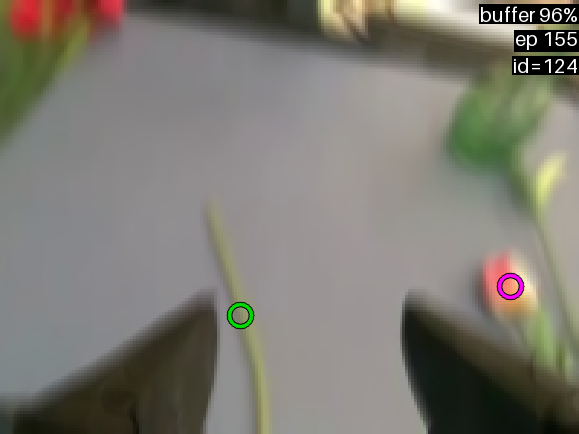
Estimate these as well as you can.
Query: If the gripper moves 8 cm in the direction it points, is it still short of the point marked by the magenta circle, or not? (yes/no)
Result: yes
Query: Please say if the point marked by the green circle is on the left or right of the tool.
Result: left
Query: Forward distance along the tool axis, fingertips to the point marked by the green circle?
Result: 16.4 cm
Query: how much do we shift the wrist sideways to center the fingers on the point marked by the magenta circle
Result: 16.6 cm right
